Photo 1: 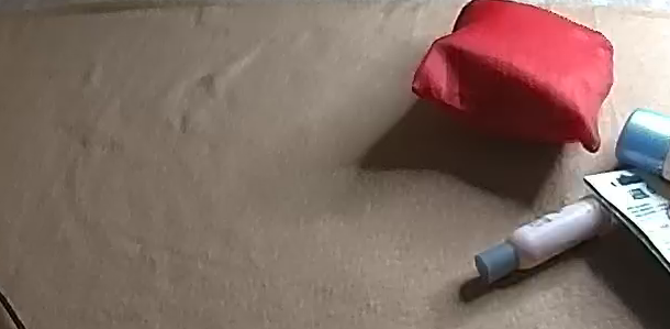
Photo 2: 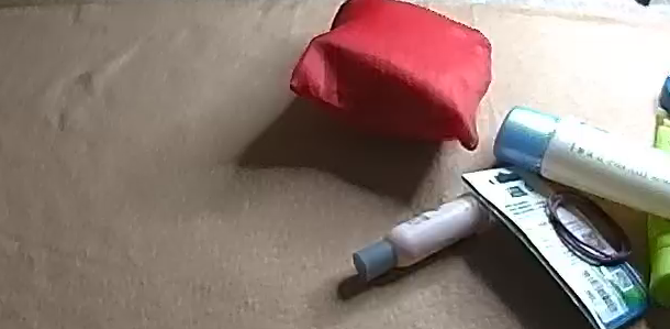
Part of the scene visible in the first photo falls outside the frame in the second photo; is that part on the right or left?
left
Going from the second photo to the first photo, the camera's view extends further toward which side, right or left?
left
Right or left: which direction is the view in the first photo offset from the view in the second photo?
left
